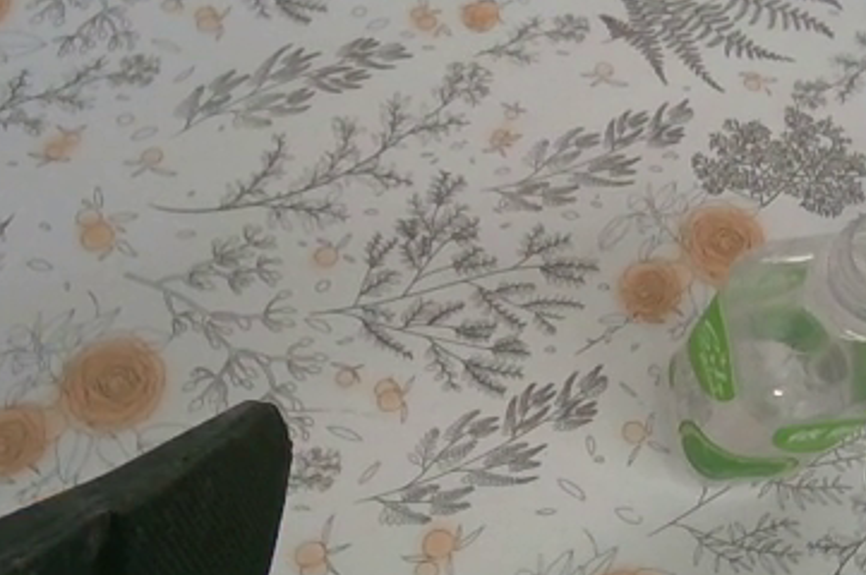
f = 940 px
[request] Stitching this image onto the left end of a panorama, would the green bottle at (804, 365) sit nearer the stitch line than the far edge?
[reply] Yes.
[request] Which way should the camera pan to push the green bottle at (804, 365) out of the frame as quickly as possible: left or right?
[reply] Left.
